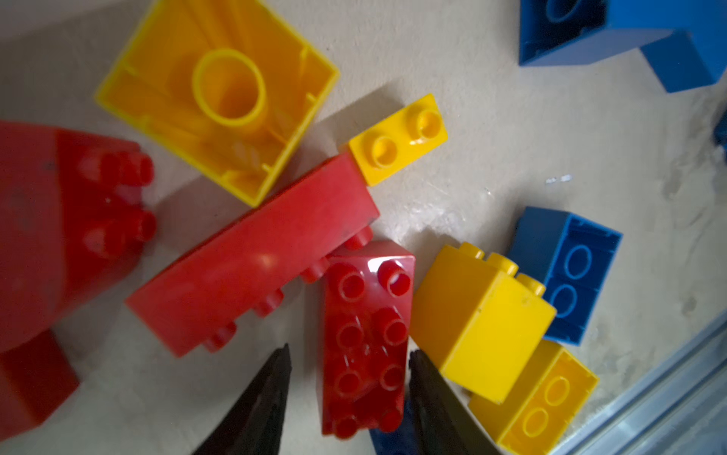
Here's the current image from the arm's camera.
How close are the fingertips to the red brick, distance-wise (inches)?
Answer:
~0.6 inches
